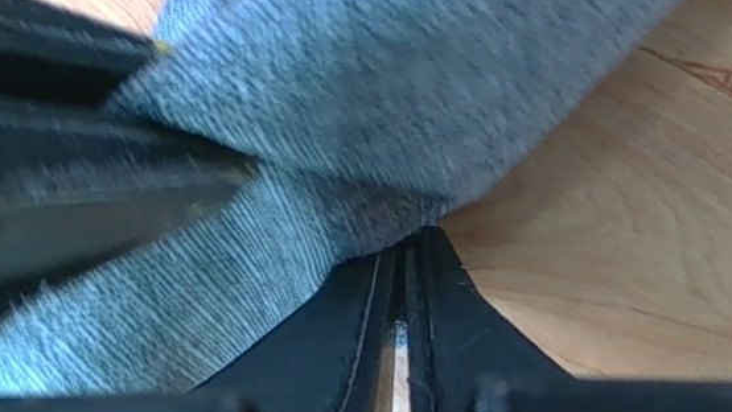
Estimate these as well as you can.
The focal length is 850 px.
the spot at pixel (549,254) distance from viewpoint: 14.3 cm.
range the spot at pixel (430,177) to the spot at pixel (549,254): 4.4 cm.
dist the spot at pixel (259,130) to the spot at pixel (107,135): 1.7 cm.
